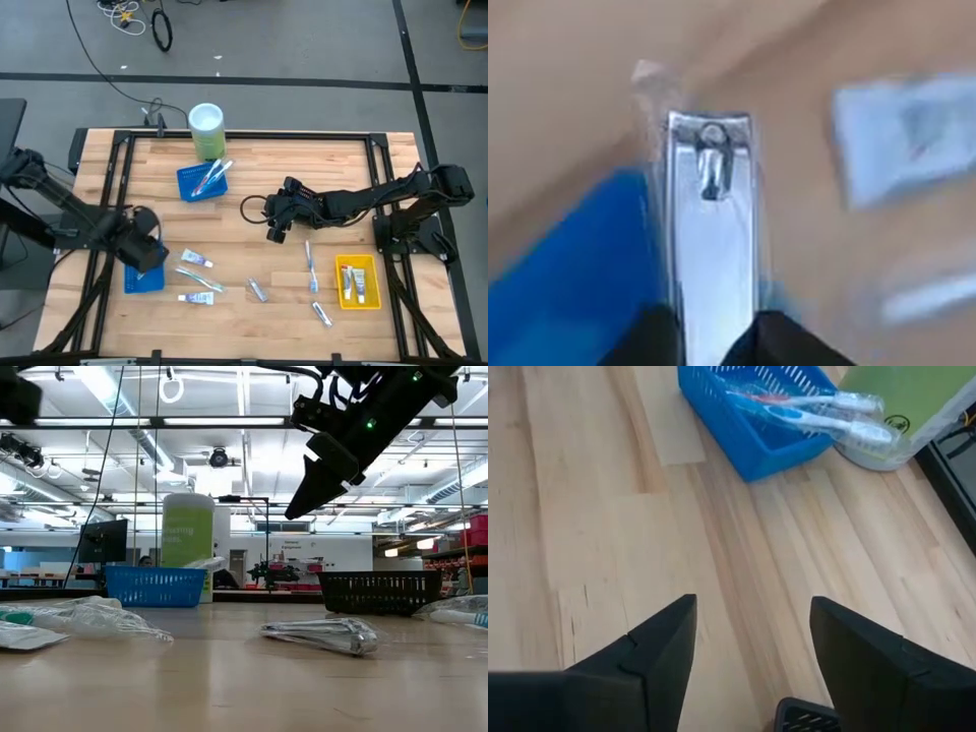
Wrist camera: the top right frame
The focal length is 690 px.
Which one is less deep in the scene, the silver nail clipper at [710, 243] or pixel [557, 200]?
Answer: silver nail clipper at [710, 243]
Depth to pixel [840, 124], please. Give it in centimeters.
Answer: 22.4
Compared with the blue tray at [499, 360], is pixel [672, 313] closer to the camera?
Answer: Yes.
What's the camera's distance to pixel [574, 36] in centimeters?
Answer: 20.9
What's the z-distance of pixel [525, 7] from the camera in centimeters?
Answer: 20.5
